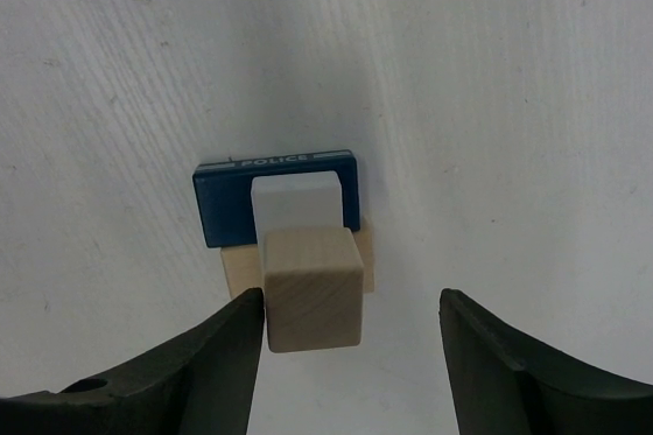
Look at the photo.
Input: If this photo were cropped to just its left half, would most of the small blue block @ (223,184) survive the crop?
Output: yes
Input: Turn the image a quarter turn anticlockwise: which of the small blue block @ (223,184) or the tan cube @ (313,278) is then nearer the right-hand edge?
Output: the tan cube
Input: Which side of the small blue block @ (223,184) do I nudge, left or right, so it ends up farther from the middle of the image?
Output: right
